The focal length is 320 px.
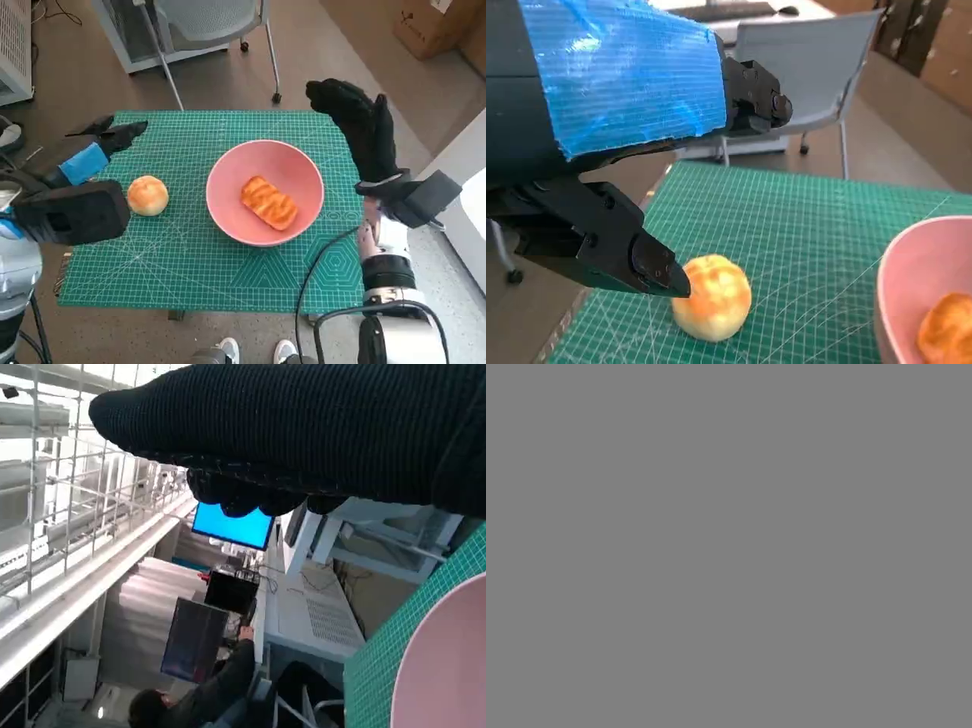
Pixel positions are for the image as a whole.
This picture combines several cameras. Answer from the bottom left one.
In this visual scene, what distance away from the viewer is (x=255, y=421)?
0.063 meters

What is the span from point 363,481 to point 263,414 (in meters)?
0.024

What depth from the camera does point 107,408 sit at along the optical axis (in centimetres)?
7.7

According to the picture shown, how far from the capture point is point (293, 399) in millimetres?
61

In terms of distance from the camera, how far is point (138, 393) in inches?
2.90

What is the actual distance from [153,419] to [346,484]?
0.148 feet

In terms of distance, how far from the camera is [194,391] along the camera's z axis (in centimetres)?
6.7

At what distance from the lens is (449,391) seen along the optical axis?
0.169ft

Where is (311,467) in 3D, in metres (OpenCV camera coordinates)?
(0.014, -0.016, 0.064)

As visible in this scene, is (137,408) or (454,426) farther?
(137,408)

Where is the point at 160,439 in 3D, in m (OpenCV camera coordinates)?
(-0.019, -0.025, 0.073)

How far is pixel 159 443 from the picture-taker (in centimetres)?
7.4

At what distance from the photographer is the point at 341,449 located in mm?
60

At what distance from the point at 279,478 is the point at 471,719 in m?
0.221

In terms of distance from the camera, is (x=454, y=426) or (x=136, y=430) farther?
(x=136, y=430)
